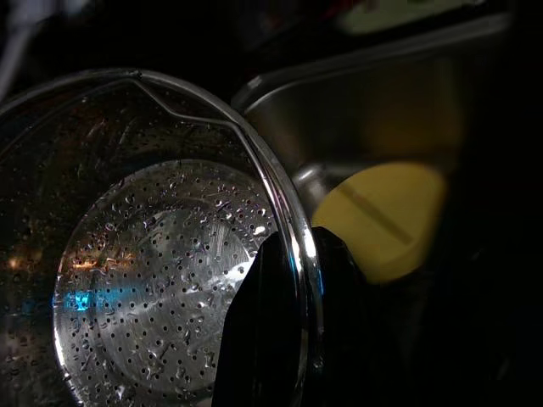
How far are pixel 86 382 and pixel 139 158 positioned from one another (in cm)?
10.5

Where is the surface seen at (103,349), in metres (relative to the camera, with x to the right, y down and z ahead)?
(-0.078, 0.069, 0.157)

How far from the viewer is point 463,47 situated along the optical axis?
0.369m

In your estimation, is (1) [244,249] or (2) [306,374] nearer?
(2) [306,374]

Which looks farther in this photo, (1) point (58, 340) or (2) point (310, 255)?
(1) point (58, 340)

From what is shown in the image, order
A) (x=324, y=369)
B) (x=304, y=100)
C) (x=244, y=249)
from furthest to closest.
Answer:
(x=304, y=100) → (x=244, y=249) → (x=324, y=369)

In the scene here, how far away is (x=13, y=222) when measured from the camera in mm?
151

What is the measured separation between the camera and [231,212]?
14.3 centimetres

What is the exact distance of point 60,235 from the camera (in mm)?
165

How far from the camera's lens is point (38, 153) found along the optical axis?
138 millimetres

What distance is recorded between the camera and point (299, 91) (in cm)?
52.0

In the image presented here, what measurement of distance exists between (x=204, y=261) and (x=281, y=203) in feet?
0.245

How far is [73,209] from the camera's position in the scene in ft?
0.535

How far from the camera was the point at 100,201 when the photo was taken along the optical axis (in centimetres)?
16.6

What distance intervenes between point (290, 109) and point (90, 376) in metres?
0.459

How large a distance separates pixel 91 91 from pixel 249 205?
0.069 meters

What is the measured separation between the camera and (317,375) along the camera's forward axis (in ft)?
0.230

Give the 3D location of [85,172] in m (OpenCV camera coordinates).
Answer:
(-0.085, -0.012, 0.154)

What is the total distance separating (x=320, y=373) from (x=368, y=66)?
1.447 ft

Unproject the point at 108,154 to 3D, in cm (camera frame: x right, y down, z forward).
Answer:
(-7.2, -1.9, 14.9)

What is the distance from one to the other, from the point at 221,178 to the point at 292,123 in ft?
1.410

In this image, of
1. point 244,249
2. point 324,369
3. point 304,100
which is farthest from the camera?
point 304,100
